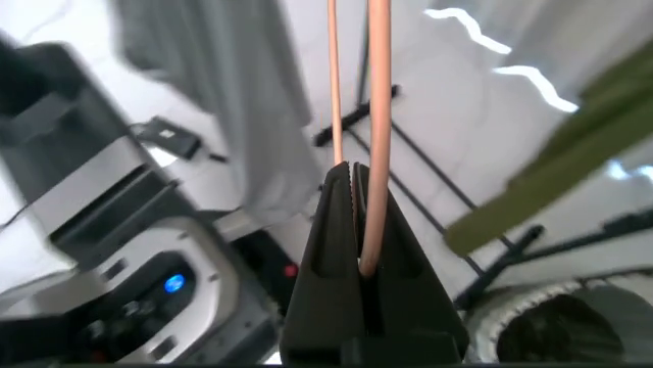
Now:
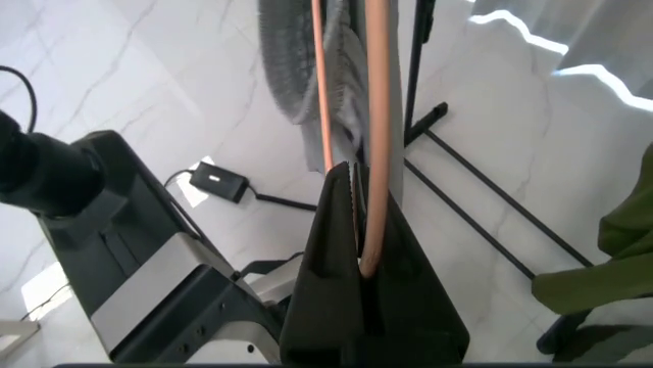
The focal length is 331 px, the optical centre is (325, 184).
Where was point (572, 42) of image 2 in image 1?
[514, 44]
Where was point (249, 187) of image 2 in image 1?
[202, 146]
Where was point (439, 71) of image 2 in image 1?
[394, 55]
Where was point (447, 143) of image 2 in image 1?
[394, 122]
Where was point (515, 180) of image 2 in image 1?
[450, 161]
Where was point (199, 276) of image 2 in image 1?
[139, 175]
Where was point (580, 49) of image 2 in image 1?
[519, 51]
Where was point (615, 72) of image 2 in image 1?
[545, 74]
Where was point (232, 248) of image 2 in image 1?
hidden
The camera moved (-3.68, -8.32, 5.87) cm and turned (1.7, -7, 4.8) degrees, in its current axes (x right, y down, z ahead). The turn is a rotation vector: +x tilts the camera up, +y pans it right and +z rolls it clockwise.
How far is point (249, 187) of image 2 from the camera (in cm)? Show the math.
In image 1: (202, 146)
Lens distortion: small
Without the rotation = (202, 146) rotated by (-1.7, 7, -4.8) degrees = (244, 165)
Shift in y = 165 - 187 = -22 px
Pixels from centre = 165 - 184 = -19 px
Depth = (focal length * move down - pixels from centre * move ahead) / shift = (331 * (-8.32) - (-19) * 5.87) / (-22) = (-2753.92 - (-111.53)) / (-22) = -2642.39 / (-22) = 120.1 cm
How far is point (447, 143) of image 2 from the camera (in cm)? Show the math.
In image 1: (394, 122)
Lens distortion: small
Without the rotation = (394, 122) rotated by (-1.7, 7, -4.8) degrees = (432, 123)
Shift in y = 123 - 143 = -20 px
Pixels from centre = 123 - 184 = -61 px
Depth = (focal length * move down - pixels from centre * move ahead) / shift = (331 * (-8.32) - (-61) * 5.87) / (-20) = (-2753.92 - (-358.07)) / (-20) = -2395.85 / (-20) = 119.8 cm
